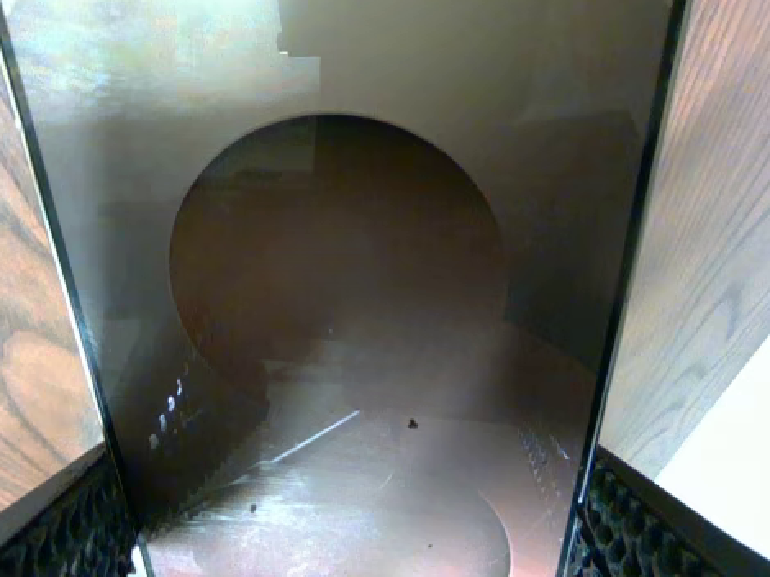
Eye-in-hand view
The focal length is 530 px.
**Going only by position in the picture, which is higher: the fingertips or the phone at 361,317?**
the phone at 361,317

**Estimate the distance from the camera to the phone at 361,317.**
3 in

